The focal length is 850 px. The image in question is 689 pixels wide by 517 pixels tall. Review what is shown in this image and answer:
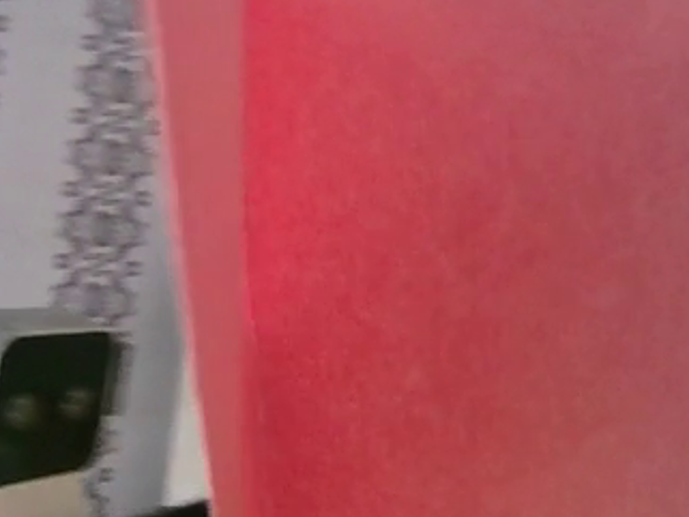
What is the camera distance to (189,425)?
1.929ft

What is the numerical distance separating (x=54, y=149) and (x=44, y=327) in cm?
57.9

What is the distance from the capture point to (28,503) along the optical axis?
8.43 inches

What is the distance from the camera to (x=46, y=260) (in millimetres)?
757

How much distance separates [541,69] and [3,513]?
168 millimetres

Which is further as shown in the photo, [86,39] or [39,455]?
[86,39]

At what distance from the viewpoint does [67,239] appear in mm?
759

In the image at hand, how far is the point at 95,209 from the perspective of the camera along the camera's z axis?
0.76 m

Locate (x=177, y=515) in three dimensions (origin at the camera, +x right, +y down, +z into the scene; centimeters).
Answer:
(-5.1, 7.9, 25.3)

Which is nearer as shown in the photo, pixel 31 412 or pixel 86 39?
pixel 31 412

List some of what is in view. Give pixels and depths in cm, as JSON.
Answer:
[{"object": "paper plane", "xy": [518, 166], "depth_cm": 15.2}]

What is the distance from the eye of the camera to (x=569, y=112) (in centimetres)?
15.1

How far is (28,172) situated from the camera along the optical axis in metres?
0.74

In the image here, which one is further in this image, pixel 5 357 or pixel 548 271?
pixel 5 357

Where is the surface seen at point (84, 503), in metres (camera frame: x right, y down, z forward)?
(-0.072, 0.068, 0.228)

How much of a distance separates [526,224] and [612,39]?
0.03 m

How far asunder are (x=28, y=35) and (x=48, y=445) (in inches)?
23.53

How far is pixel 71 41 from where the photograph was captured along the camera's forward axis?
0.73 meters
